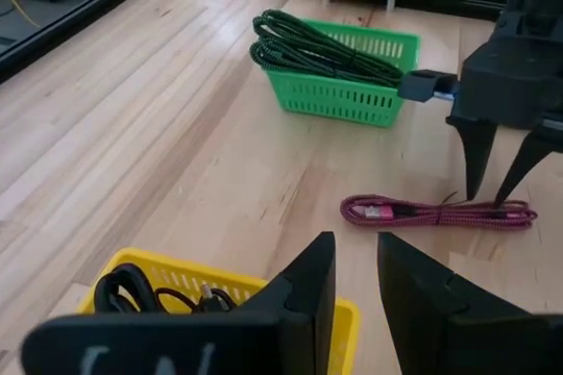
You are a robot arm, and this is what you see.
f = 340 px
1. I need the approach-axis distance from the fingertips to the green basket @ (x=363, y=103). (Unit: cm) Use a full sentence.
Looking down the gripper's axis, the fingertips are behind the green basket @ (x=363, y=103) by 25.4 centimetres.
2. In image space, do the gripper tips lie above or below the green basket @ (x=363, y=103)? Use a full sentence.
In the photo, the gripper tips are below the green basket @ (x=363, y=103).
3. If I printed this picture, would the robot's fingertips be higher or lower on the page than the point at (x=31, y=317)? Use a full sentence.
The robot's fingertips are higher in the picture.
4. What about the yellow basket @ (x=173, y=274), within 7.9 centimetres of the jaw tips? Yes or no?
No
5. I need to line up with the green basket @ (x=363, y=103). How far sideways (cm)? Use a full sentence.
The TCP must translate sideways to align with the green basket @ (x=363, y=103), by 2.4 centimetres right.
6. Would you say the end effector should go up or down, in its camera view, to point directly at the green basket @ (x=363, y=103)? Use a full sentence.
Per the wrist feed, pointing the jaws at the green basket @ (x=363, y=103) needs a move up.
